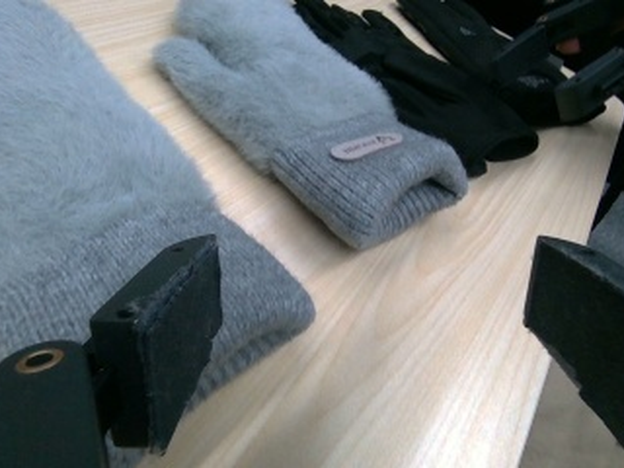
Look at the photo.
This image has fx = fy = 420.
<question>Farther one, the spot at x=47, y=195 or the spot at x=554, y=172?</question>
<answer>The spot at x=554, y=172</answer>
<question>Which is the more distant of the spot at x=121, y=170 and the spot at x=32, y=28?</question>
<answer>The spot at x=32, y=28</answer>
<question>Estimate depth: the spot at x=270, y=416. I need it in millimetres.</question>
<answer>Approx. 141 millimetres</answer>
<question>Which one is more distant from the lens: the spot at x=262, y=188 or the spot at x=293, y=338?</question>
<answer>The spot at x=262, y=188</answer>
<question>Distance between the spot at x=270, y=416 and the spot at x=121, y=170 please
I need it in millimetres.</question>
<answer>Approx. 101 millimetres</answer>
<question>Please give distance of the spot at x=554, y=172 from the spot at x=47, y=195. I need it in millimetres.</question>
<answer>Approx. 288 millimetres</answer>
